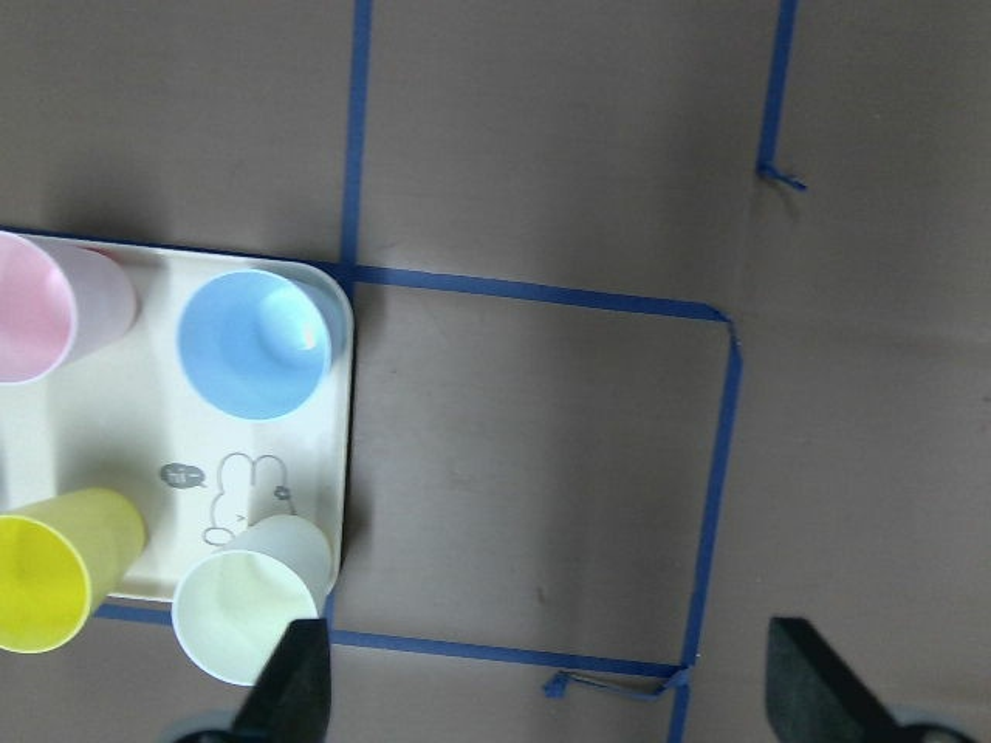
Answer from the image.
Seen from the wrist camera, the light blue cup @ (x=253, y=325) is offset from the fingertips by 0.159 metres left.
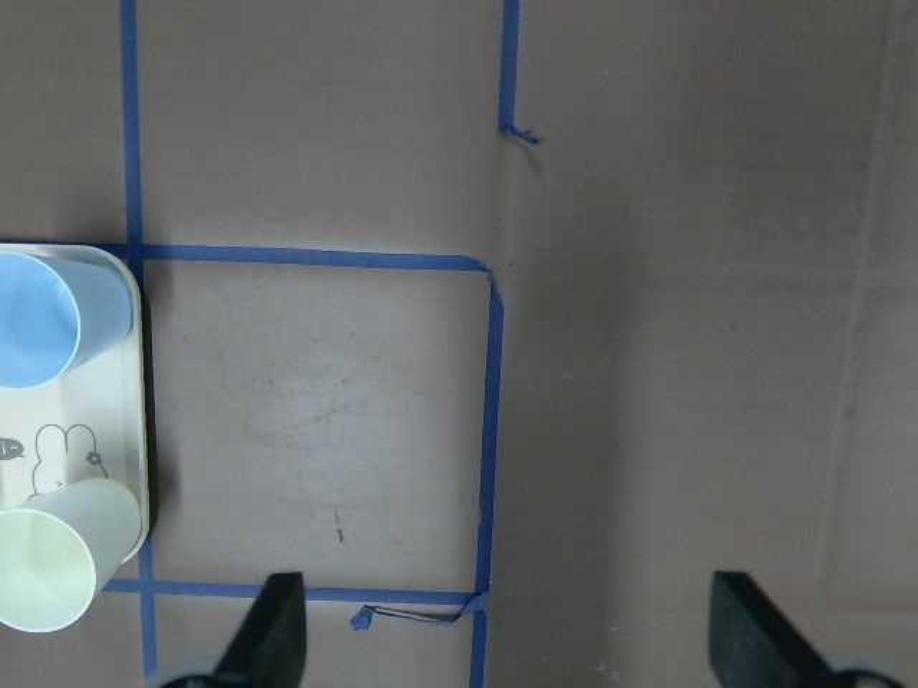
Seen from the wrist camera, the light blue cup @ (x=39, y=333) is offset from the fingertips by 0.293 metres left.
